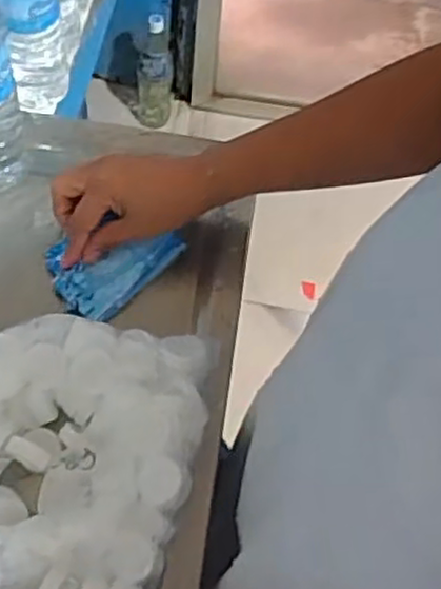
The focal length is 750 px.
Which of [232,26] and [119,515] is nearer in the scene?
[119,515]

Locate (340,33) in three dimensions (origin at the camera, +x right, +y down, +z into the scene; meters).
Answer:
(0.331, -0.724, 2.077)

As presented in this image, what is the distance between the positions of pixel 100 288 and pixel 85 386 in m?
0.097

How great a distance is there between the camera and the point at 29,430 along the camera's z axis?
1.751ft

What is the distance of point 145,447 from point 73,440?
5.5 centimetres

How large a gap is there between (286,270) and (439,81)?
3.541ft

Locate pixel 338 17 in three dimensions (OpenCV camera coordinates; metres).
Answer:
(0.330, -0.779, 2.108)

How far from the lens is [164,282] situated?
62.1 cm

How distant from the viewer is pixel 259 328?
160.5cm

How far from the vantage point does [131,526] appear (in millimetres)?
485

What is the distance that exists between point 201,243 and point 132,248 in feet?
0.205

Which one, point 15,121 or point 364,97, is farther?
point 15,121

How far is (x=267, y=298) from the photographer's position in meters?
1.612

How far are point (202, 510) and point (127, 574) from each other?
0.248 ft

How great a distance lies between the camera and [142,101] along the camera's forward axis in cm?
173.0

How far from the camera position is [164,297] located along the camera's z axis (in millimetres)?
619

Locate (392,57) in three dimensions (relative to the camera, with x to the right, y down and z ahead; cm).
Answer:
(46.5, -64.6, 205.6)

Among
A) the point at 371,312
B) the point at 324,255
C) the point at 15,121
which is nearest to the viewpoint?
the point at 371,312

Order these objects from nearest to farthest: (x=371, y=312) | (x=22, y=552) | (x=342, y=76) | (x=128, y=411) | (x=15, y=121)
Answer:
1. (x=371, y=312)
2. (x=22, y=552)
3. (x=128, y=411)
4. (x=15, y=121)
5. (x=342, y=76)

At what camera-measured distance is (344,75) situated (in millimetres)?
1983

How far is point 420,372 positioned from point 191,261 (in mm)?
362

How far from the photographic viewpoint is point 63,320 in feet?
1.794

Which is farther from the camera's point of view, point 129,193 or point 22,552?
point 129,193
